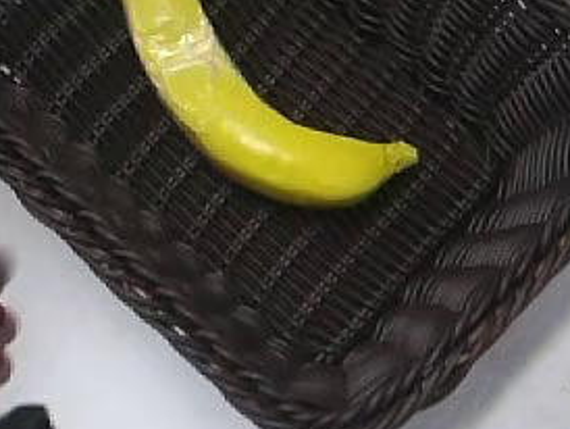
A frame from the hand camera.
Camera distance of the basket @ [535, 165]? Reply in plain English.
=> About 393 mm from the camera.
Work out how far the point at [481, 184] is from the camera's viewpoint. Reply in plain English.
=> Depth: 434 mm.
Verify: the point at [127, 315] has smaller depth from the camera than the point at [5, 121]. True or false?
=> False.
What's the range from the camera to the point at [381, 267]? Reply in plain English.
=> Approximately 434 mm.
Tell me the distance from the viewpoint to the point at [396, 275]. Reply in plain English.
=> Roughly 431 mm.
How far into the scene is the point at [296, 338], counting from the camera? Reply in plain English.
=> Roughly 429 mm.
Compute the depth of the point at [396, 57] in camera coordinates. Reply in plain English.
=> About 448 mm from the camera.
What distance is there between the basket @ [535, 165] and the point at [127, 315]? Reply in plain English.
=> Around 182 mm.
